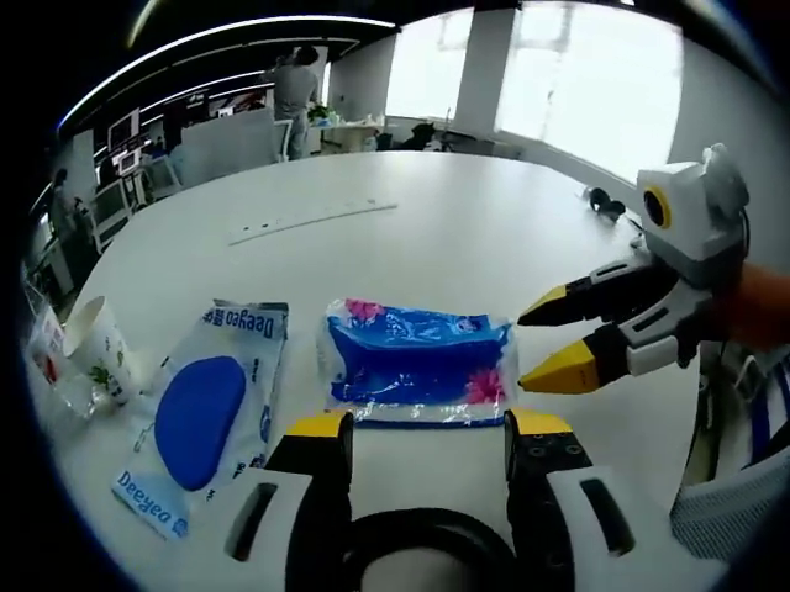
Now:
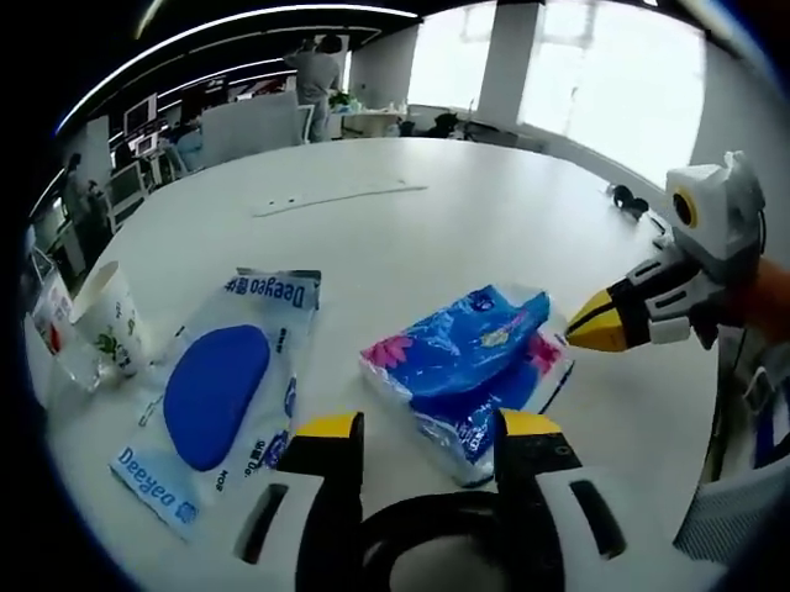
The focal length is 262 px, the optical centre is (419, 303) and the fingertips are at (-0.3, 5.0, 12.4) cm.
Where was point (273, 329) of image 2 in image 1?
[247, 360]
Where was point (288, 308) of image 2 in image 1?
[260, 340]
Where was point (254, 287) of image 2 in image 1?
[229, 319]
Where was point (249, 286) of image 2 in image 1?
[225, 318]
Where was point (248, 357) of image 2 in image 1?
[227, 386]
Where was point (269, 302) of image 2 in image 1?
[243, 334]
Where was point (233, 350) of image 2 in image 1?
[213, 380]
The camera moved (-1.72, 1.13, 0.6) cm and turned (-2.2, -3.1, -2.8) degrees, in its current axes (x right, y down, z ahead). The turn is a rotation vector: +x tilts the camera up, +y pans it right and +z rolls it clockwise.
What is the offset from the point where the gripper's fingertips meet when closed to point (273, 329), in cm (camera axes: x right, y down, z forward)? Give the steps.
Match in image 1: (247, 360)
Lens distortion: too large to triangulate
Estimated depth: about 16.9 cm
Right of the camera: about -10.7 cm
Down from the camera: about 1.9 cm
From the fingertips = (right, down, depth) - fingertips = (-10.7, 1.9, 16.9) - (-0.3, 5.0, 12.4) = (-10.4, -3.1, 4.5) cm
Between the fingers? no
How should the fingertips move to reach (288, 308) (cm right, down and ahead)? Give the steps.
Match in image 1: (260, 340)
Lens distortion: too large to triangulate
Estimated depth: about 18.0 cm
Right of the camera: about -9.9 cm
Down from the camera: about 0.4 cm
From the fingertips = (right, down, depth) - fingertips = (-9.9, 0.4, 18.0) - (-0.3, 5.0, 12.4) = (-9.6, -4.6, 5.6) cm
Between the fingers? no
